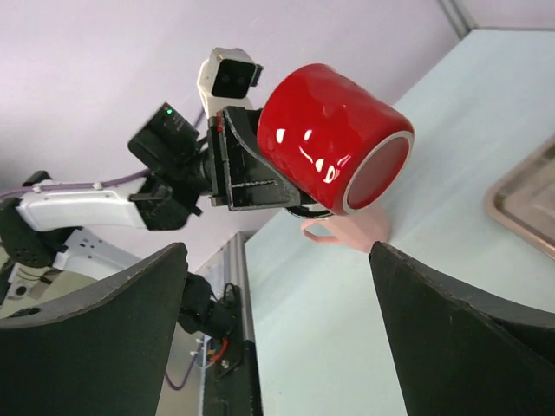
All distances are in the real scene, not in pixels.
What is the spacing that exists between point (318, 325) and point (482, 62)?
55.3 centimetres

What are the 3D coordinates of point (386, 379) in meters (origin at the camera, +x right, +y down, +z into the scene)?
(0.121, 0.195, 0.388)

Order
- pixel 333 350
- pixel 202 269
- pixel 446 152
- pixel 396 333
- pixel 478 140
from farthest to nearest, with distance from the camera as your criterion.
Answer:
pixel 202 269, pixel 446 152, pixel 478 140, pixel 333 350, pixel 396 333

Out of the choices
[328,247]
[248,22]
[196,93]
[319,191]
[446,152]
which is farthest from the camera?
[196,93]

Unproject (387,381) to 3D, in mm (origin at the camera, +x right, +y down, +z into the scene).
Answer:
(121, 197, 385)

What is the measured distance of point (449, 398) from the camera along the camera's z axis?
8.1 centimetres

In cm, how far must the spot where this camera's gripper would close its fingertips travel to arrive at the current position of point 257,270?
61.5

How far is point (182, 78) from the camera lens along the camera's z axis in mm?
726

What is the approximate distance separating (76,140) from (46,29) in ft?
0.73

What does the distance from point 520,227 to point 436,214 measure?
118 millimetres

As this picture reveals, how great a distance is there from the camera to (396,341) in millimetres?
117

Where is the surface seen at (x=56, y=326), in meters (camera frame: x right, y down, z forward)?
(-0.043, 0.022, 0.064)

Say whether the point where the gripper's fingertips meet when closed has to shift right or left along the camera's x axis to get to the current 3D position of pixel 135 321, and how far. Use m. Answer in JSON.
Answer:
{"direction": "left", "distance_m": 0.041}

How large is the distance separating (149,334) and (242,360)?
1.714 ft

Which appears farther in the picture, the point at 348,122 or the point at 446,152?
the point at 446,152

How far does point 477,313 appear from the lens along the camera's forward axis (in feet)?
0.23

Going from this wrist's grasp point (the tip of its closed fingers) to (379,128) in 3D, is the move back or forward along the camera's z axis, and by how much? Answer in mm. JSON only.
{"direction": "forward", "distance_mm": 57}

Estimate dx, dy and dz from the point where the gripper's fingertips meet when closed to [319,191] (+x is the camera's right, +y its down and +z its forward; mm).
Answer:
(27, -29, 80)

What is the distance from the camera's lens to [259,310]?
2.137 feet

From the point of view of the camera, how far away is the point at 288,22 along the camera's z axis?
27.50 inches

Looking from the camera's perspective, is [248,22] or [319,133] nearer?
[319,133]

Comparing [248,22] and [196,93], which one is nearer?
[248,22]

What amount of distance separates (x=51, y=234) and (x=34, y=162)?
0.38m

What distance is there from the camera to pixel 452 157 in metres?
0.53

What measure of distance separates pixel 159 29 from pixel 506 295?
2.411ft

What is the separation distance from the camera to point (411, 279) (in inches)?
4.06

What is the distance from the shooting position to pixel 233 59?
0.33 m
